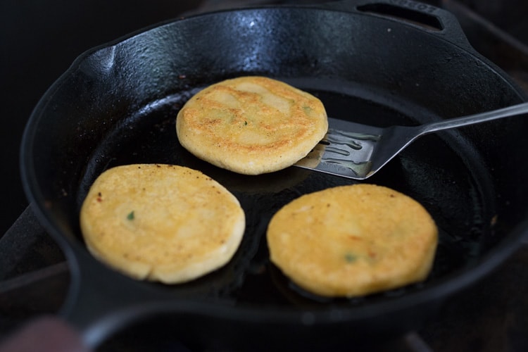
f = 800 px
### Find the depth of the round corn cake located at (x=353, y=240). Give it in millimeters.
451 mm

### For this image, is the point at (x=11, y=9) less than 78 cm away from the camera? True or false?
True

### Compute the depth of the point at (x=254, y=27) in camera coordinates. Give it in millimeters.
610 mm

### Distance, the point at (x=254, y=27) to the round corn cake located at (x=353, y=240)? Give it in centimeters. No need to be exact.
23 cm

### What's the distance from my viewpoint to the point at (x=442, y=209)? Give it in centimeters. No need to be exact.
50 cm

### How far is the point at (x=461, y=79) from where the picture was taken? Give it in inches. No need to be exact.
22 in

